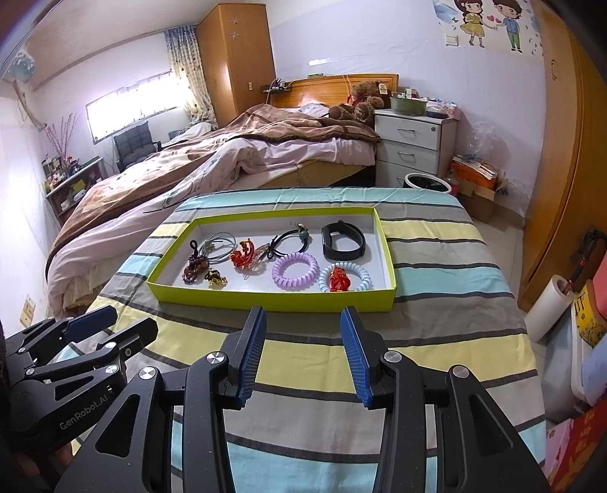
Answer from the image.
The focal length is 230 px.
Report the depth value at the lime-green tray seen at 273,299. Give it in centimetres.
21.5cm
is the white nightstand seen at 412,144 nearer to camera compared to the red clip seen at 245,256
No
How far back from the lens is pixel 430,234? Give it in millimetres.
294mm
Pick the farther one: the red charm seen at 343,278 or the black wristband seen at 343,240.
The black wristband
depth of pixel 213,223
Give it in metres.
0.350m
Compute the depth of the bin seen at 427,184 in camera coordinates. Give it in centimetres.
104.3cm
